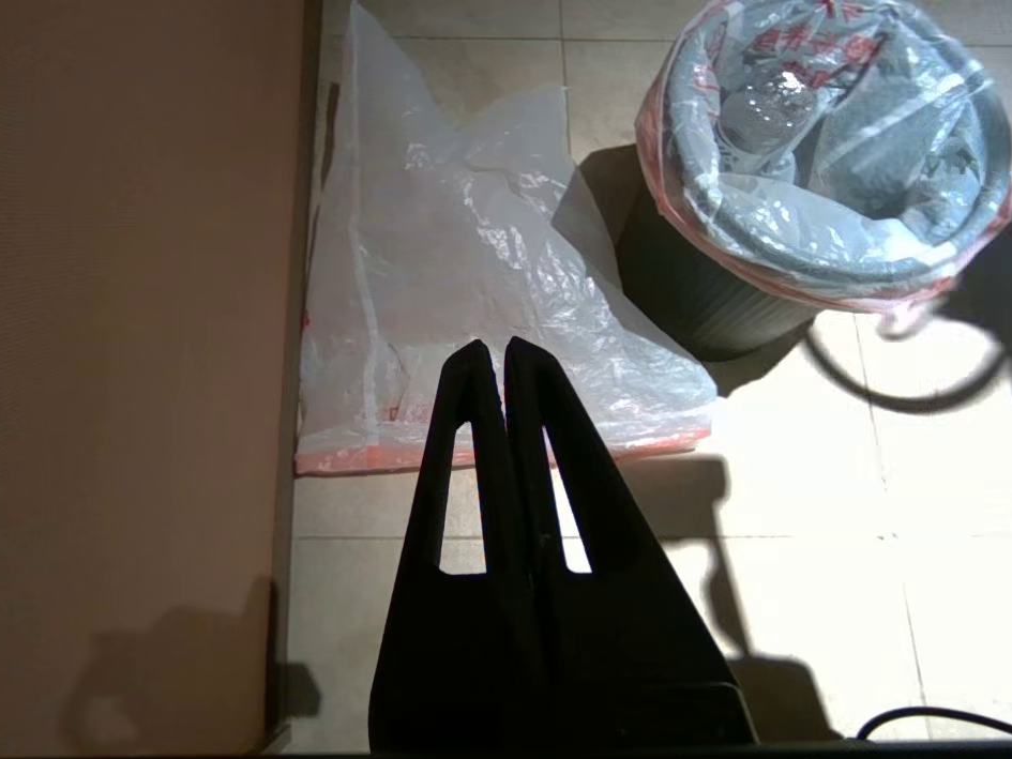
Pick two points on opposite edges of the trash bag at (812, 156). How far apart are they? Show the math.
Real span ≈ 26.1 cm
Opposite edges: (639, 156), (1010, 156)
Span in the image = 1010 - 639 = 371 px
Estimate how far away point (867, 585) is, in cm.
69.6
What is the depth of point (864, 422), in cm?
74.0
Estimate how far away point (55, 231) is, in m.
0.293
